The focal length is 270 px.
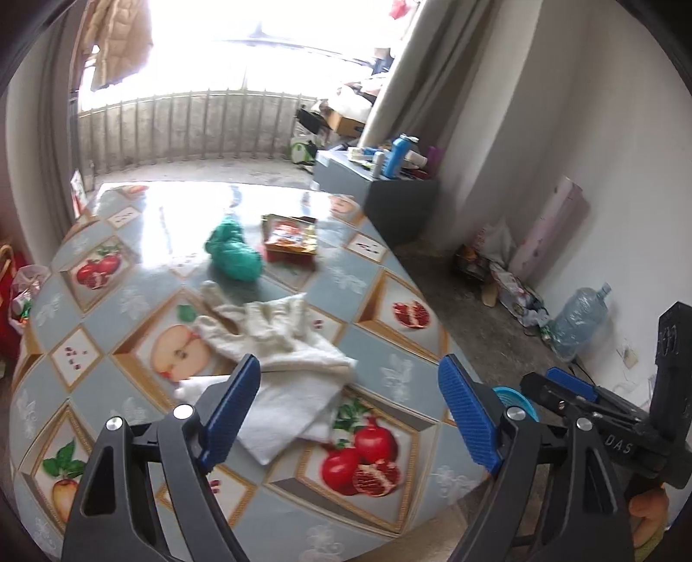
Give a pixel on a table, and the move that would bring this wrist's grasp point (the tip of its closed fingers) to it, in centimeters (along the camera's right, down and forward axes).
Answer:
(402, 372), offset (6.4, 5.8, 16.0)

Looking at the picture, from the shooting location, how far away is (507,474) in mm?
46

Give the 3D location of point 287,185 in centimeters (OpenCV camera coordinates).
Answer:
(-39.9, -72.8, 170.4)

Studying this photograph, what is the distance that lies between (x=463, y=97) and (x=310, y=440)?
1626 mm

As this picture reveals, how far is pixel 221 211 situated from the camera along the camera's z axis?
16.89 inches

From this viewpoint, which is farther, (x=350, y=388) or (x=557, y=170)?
(x=557, y=170)

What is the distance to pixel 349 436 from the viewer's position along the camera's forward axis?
22.3 cm

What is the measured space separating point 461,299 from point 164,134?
242.9cm

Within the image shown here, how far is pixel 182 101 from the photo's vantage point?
1.370 m

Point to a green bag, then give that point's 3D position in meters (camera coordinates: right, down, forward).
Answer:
(234, 251), at (-0.131, -0.047, 0.292)

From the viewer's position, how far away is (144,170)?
1502mm

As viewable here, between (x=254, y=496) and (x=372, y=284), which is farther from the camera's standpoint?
(x=372, y=284)

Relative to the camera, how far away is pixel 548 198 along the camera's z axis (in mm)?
1173

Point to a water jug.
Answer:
(579, 320)

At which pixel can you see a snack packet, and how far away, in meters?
(290,234), 0.412 meters

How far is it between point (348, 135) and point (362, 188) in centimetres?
73.1

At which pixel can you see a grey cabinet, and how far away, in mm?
[389,190], 1045 mm

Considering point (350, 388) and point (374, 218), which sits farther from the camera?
point (374, 218)

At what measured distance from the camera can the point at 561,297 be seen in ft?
4.033

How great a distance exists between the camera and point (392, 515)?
17.2 cm

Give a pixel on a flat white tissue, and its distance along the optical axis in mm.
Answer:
(286,411), 226 mm

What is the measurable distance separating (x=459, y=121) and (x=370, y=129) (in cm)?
50.8

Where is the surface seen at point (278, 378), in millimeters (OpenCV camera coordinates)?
(-66, 86, 248)
